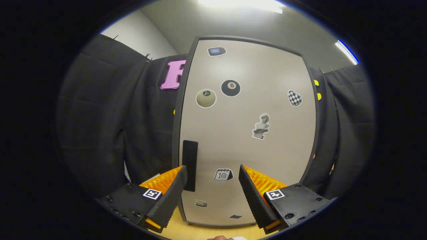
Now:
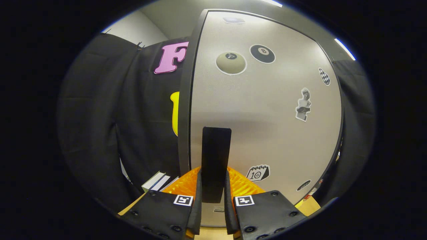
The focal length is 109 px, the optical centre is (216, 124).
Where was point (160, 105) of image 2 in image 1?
[164, 118]
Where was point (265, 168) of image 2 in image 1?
[229, 171]
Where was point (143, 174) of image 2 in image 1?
[144, 175]
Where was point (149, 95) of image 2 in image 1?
[155, 108]
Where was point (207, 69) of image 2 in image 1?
[190, 103]
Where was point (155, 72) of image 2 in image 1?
[161, 87]
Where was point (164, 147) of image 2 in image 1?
[165, 155]
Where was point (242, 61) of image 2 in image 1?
[213, 97]
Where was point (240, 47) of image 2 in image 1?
[215, 83]
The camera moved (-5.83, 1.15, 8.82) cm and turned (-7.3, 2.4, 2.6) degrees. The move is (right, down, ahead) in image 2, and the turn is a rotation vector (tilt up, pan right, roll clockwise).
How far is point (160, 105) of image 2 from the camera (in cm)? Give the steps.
Same point in image 1: (164, 118)
Lens distortion: too large to triangulate
Depth ≈ 59.2 cm
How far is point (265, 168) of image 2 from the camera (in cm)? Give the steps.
Same point in image 1: (229, 171)
Lens distortion: too large to triangulate
Depth ≈ 15.3 cm
